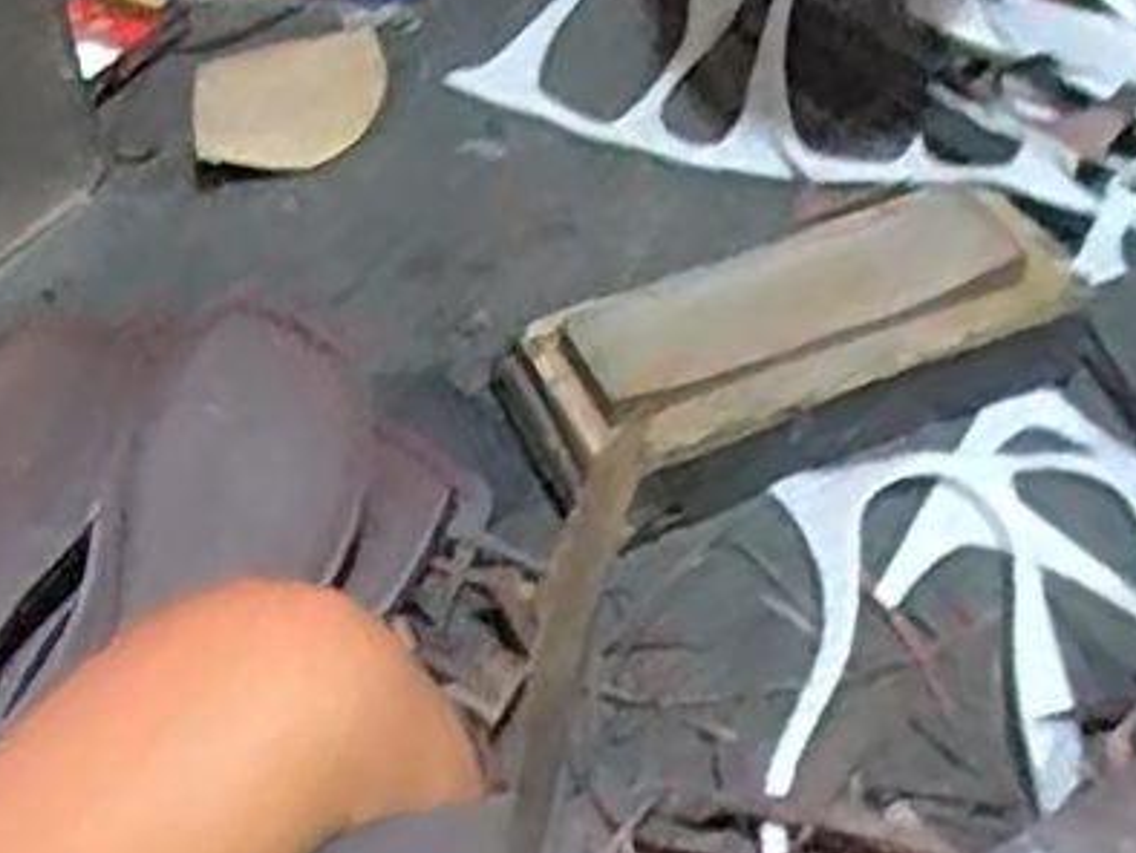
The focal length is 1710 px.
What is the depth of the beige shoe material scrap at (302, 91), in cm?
91.6
